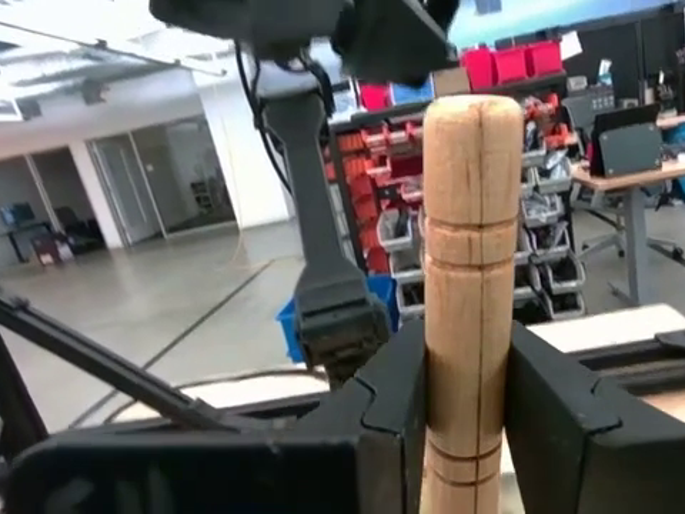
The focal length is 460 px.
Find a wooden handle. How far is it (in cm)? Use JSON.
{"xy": [473, 123], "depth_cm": 7.1}
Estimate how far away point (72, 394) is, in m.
2.680
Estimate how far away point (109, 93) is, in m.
5.008
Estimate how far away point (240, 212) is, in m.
5.651
